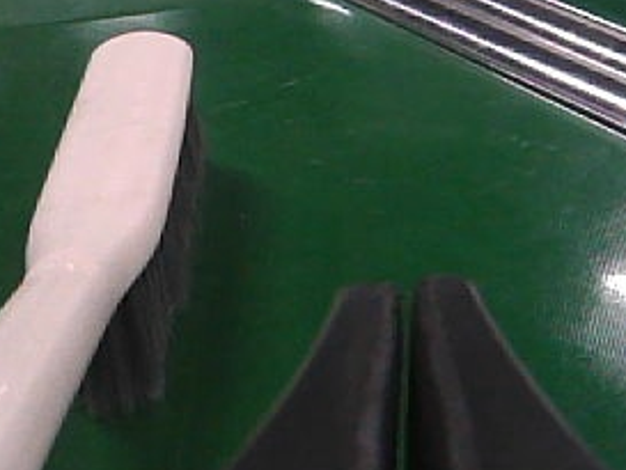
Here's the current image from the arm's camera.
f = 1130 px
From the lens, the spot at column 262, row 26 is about 56 centimetres away.
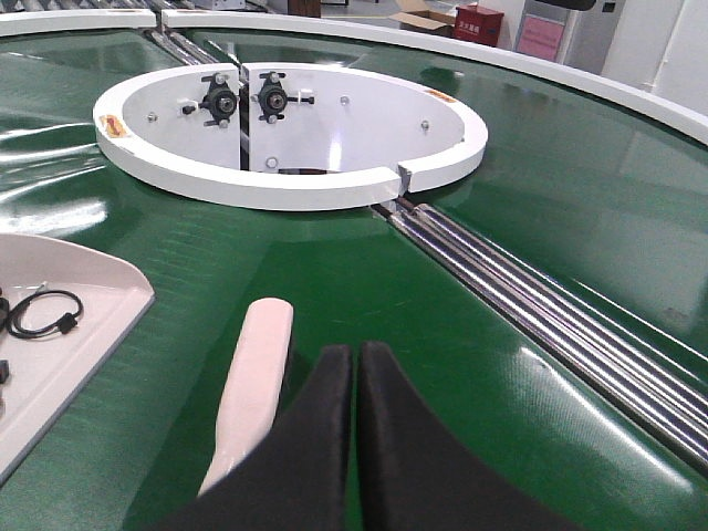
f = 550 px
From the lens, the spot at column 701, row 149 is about 107 centimetres away.
